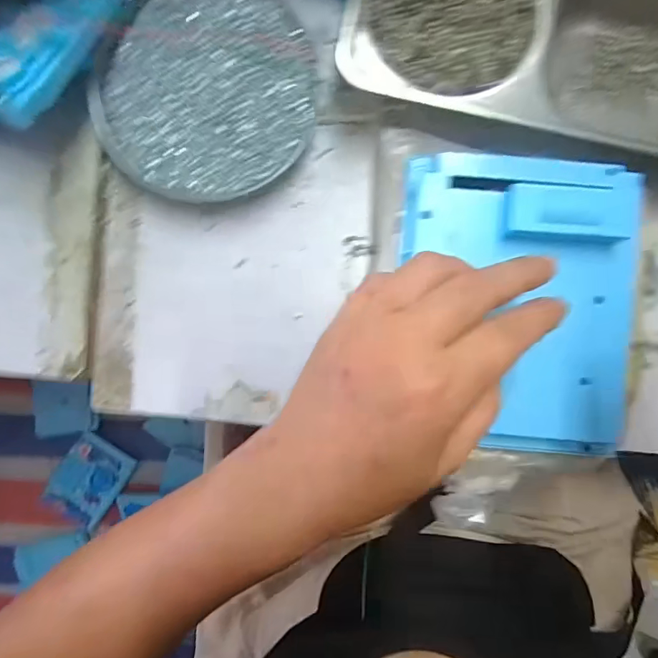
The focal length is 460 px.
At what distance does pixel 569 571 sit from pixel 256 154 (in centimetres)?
36.0

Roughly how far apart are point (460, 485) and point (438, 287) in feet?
0.520

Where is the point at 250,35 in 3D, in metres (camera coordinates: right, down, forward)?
(-0.049, -0.182, 0.299)

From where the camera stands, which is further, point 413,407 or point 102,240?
point 102,240

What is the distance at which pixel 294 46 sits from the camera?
0.974 feet

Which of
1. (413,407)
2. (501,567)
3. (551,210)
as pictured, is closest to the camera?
(413,407)

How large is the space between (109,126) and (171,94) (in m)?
0.044

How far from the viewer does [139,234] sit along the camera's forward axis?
0.314m

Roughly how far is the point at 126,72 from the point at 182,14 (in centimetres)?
5.0

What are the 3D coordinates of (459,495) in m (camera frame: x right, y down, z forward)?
(0.082, 0.105, 0.282)

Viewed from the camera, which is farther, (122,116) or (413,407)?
(122,116)

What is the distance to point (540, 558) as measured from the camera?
1.085 ft

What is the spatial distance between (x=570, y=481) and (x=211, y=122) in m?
0.363

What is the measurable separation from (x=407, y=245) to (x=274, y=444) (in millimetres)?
134

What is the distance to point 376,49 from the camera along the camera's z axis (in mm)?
272

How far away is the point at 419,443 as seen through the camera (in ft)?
0.550

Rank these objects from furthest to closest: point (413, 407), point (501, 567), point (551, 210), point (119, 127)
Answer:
point (501, 567)
point (119, 127)
point (551, 210)
point (413, 407)

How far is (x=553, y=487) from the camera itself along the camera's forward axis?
33.8 centimetres

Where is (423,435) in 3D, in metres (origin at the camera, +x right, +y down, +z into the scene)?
(0.035, 0.040, 0.167)

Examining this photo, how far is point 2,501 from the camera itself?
1186mm

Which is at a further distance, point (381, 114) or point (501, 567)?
point (501, 567)

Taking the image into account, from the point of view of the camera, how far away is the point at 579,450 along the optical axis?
0.253 m

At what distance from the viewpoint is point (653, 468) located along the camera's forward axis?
648 mm
